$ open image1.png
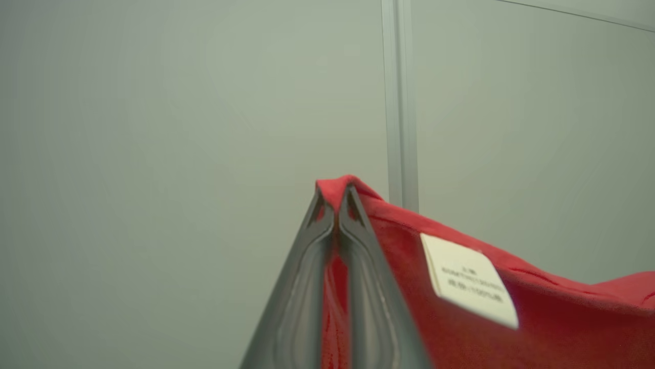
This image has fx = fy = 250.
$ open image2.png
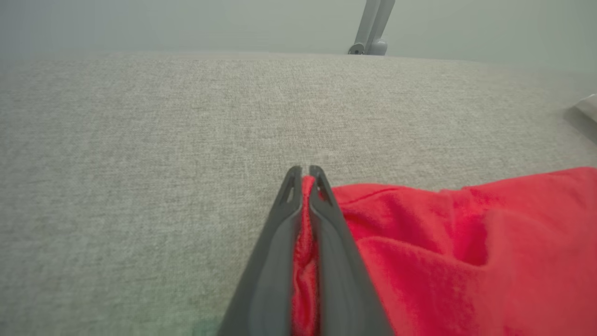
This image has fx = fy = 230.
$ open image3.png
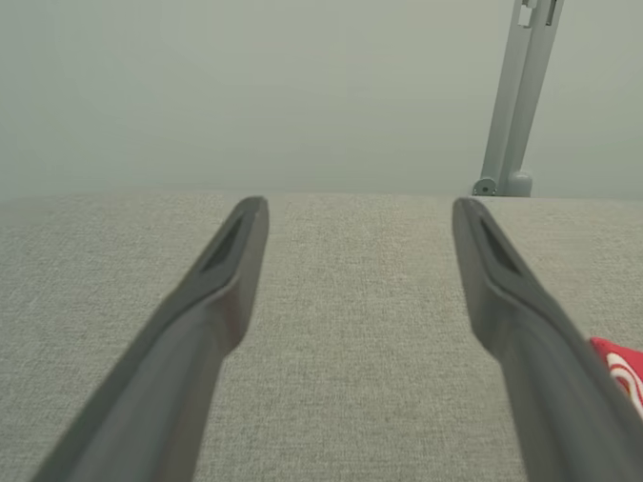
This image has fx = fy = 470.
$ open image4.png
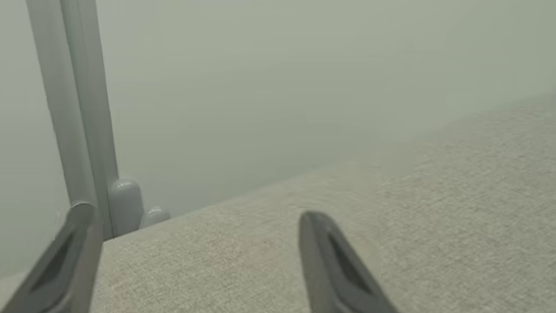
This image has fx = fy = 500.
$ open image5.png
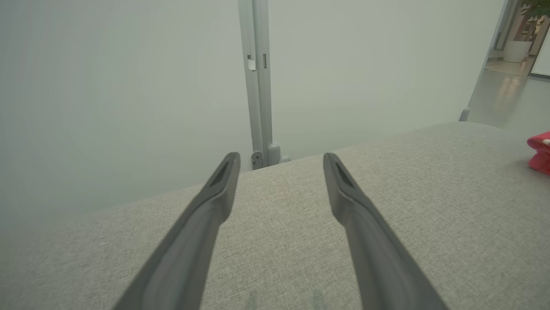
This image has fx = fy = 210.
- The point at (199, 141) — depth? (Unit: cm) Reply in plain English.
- Around 54.9 centimeters.
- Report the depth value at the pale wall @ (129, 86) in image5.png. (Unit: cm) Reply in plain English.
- Its depth is about 43.9 centimeters.
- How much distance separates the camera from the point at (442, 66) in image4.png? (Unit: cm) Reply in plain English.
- 85.8 centimeters or so.
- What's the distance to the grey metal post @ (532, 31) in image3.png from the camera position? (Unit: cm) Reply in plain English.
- It's 58.5 centimeters away.
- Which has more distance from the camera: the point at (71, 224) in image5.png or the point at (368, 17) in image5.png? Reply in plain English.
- The point at (368, 17) in image5.png is farther.
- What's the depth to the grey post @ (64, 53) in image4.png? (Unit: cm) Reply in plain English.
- It's roughly 48.5 centimeters from the lens.
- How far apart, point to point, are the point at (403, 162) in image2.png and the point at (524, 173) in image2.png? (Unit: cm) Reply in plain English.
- I get 7.8 centimeters.
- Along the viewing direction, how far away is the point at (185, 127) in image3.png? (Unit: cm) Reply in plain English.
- Looks like 66.8 centimeters.
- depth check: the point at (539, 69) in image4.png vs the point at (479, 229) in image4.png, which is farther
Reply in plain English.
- Probably the point at (539, 69) in image4.png.
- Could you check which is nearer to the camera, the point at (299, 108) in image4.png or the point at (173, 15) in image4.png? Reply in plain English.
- That would be the point at (173, 15) in image4.png.
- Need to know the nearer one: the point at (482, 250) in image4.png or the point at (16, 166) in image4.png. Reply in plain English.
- It's the point at (482, 250) in image4.png.
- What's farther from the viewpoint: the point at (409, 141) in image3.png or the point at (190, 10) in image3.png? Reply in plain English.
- Looks like the point at (409, 141) in image3.png.
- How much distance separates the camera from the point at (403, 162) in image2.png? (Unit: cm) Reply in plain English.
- Close to 12.5 centimeters.
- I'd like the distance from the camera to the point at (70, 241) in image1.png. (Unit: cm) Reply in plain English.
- I'd estimate 40.8 centimeters.
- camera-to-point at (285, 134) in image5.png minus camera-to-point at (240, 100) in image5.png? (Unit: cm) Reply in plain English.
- 11.1 centimeters.
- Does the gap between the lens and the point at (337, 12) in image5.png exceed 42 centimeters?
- Yes.
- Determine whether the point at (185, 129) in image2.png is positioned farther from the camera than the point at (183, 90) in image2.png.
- No.
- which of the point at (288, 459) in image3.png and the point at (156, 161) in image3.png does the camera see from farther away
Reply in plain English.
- the point at (156, 161) in image3.png
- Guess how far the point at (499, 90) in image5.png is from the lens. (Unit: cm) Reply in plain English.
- I'd estimate 201.7 centimeters.
